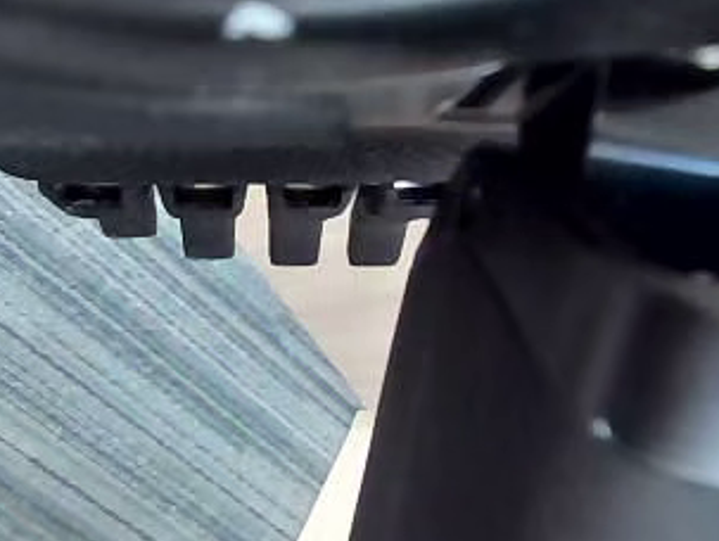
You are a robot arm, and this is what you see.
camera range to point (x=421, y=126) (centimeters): 6.8
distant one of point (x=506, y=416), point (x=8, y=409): point (x=8, y=409)
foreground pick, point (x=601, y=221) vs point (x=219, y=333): point (x=601, y=221)
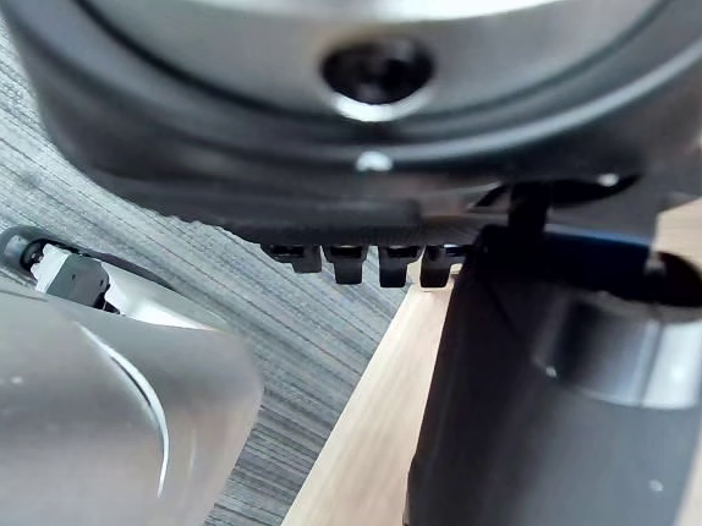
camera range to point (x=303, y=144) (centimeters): 4.9
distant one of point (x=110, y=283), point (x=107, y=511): point (x=110, y=283)
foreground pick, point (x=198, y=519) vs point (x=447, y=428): point (x=447, y=428)
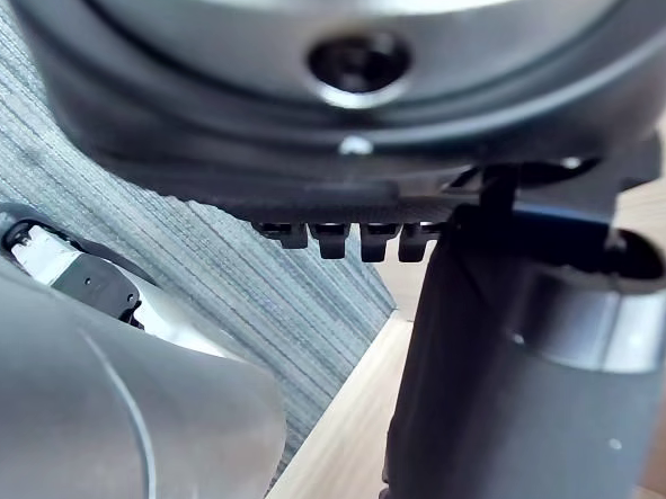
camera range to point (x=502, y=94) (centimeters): 4.4
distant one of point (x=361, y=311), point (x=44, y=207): point (x=361, y=311)
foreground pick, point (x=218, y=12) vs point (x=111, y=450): point (x=218, y=12)
